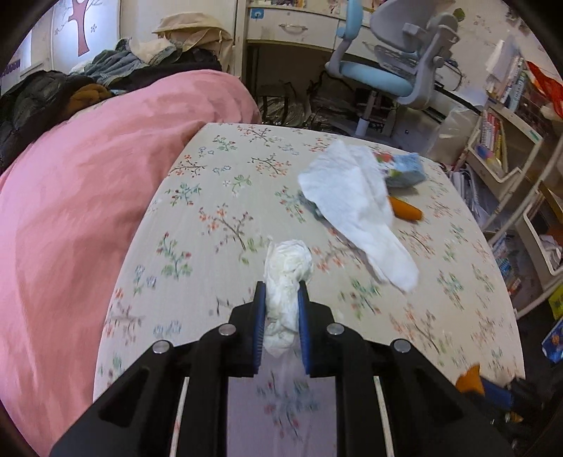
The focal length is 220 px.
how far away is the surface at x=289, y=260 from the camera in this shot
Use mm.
132 millimetres
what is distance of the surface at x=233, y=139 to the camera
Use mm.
306 millimetres
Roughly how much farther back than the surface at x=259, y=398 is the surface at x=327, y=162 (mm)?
101 millimetres
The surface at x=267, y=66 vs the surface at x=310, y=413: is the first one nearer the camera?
No
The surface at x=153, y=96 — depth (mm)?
309 millimetres
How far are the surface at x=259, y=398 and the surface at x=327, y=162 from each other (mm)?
222 millimetres
